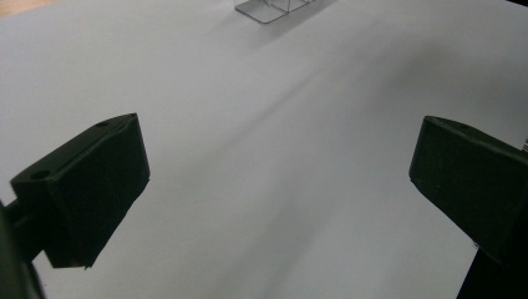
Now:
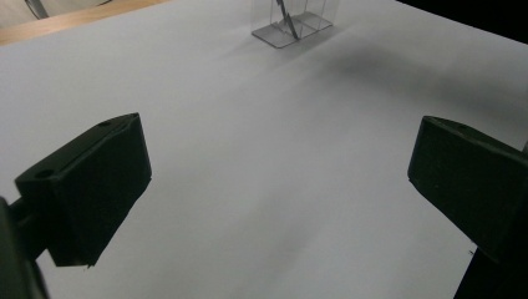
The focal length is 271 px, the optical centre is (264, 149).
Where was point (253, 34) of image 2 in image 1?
[236, 9]
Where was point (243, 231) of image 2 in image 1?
[230, 235]
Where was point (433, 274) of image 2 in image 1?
[440, 274]
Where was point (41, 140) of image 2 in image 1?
out of view
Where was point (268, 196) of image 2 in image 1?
[257, 193]
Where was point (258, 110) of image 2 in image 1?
[244, 95]
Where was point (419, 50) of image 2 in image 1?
[419, 21]
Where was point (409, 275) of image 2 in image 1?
[413, 277]
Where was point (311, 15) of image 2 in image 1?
out of view
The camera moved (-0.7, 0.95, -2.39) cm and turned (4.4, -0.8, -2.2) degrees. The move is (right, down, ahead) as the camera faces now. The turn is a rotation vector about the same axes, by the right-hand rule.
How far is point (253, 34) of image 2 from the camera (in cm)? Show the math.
Match in image 1: (236, 9)
Lens distortion: small
With the camera's turn undone = (236, 9) rotated by (-4.4, 0.8, 2.2) degrees = (246, 34)
Disparity in x = 246 - 253 = -7 px, too small to triangulate
Estimated depth: about 38.3 cm
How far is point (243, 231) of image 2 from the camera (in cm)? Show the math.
Match in image 1: (230, 235)
Lens distortion: small
With the camera's turn undone = (230, 235) rotated by (-4.4, 0.8, 2.2) degrees = (229, 257)
Disparity in y = 257 - 231 = 26 px
Pixels from centre = 257 - 149 = 108 px
Depth = (focal length * move down - pixels from centre * move ahead) / disparity = (271 * 0.95 - 108 * (-2.39)) / 26 = (257.45 - (-258.12)) / 26 = 515.57 / 26 = 19.8 cm
